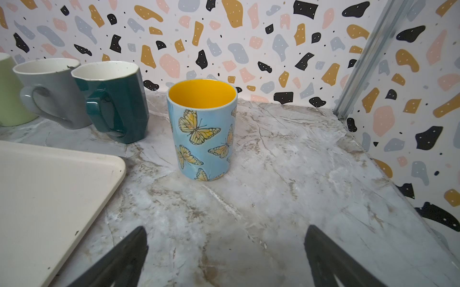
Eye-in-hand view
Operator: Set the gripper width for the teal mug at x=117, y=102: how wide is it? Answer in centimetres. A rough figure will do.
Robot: roughly 9 cm
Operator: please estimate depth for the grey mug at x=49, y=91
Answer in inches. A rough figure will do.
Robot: roughly 10 in
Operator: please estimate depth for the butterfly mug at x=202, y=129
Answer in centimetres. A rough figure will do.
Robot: roughly 18 cm
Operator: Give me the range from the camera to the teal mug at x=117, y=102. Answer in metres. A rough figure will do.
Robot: roughly 0.23 m
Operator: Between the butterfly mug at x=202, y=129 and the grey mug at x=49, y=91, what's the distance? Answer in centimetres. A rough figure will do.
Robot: roughly 27 cm
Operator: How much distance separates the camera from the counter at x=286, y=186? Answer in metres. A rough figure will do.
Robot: roughly 0.24 m
